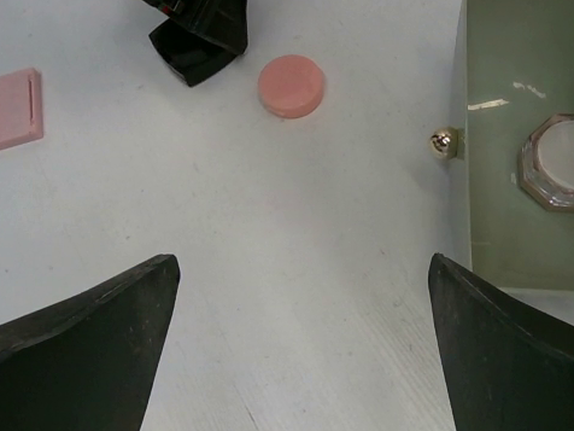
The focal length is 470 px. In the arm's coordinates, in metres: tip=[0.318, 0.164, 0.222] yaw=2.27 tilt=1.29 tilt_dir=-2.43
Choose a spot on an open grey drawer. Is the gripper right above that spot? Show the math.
Open grey drawer: at (491, 100)
Going straight down, the gripper lands at: (332, 350)
Offset right in the image ≈ 0.135 m
Offset up in the image ≈ 0.199 m
Image right, in the arm's axes = (cos(yaw), sin(yaw)) = (cos(2.27), sin(2.27)) = (-0.644, 0.765)
Image up, in the arm's axes = (-sin(yaw), cos(yaw)) = (-0.765, -0.644)
Move = offset right * image right + offset up * image up = 0.135 * (-0.644, 0.765) + 0.199 * (-0.765, -0.644) = (-0.239, -0.025) m
Goal = tip + move = (0.318, 0.164) + (-0.239, -0.025) = (0.079, 0.139) m
Length of the move = sqrt((-0.239)^2 + (-0.025)^2) = 0.240 m
Lined up (within 0.02 m)? 0.240 >= 0.02, so no
